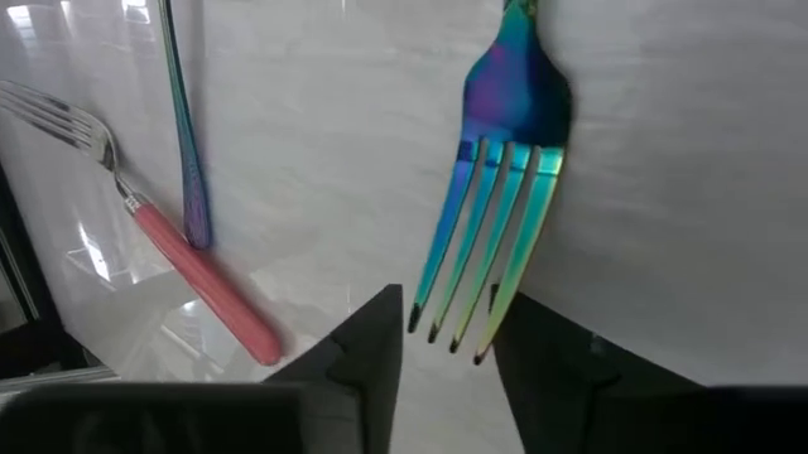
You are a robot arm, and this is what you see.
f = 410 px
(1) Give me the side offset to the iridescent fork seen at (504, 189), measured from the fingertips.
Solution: 0.011 m to the right
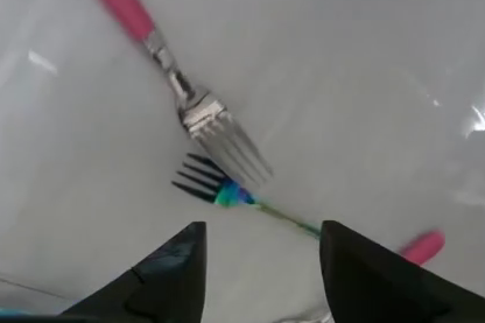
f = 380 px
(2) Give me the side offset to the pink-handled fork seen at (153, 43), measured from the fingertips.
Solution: 0.047 m to the left
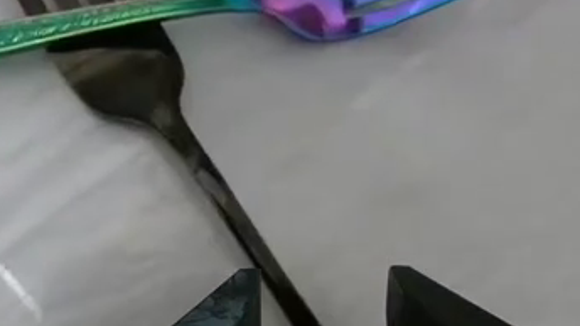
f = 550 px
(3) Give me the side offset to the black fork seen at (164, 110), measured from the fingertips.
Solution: 0.033 m to the left
